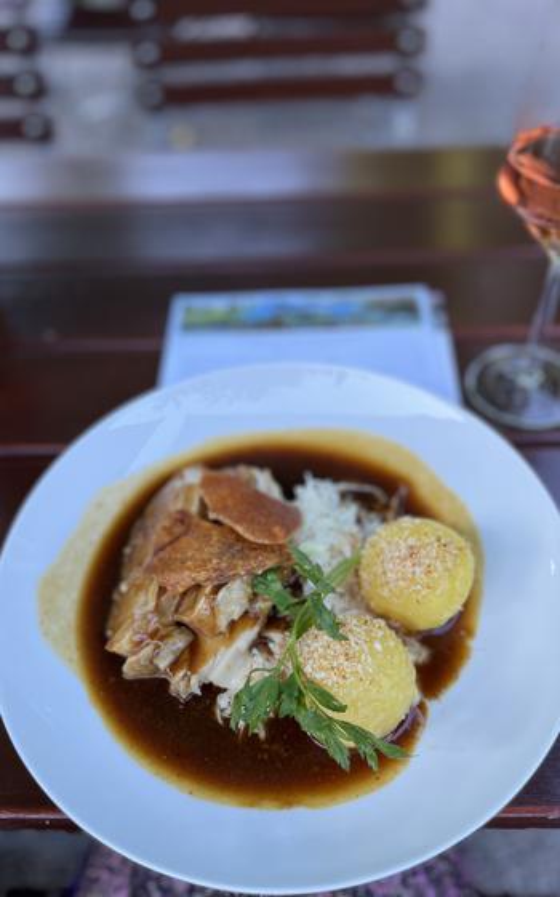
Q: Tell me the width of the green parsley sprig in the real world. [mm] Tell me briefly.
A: The width across the green parsley sprig works out to 57 millimetres.
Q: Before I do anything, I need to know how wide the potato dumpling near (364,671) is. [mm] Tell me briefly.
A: Measured across, the potato dumpling near (364,671) comes to 61 millimetres.
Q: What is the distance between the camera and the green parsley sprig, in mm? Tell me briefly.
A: From where the picture was taken, the green parsley sprig is about 572 millimetres away.
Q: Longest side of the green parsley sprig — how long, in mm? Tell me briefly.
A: Physically, the green parsley sprig is about 107 millimetres in length.
